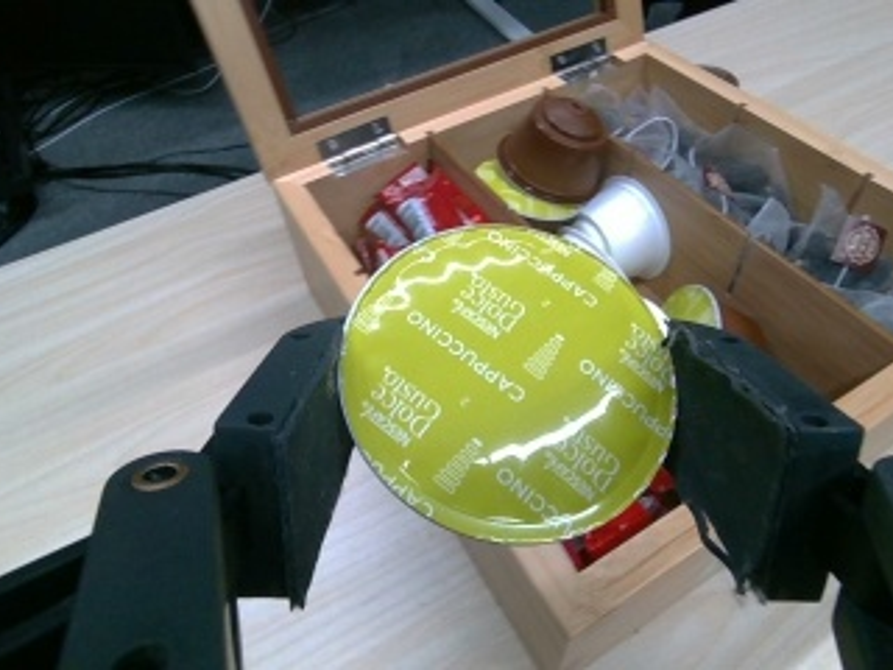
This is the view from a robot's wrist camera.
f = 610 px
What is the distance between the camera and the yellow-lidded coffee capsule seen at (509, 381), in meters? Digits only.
0.082
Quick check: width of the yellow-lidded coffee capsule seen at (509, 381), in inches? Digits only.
1.8
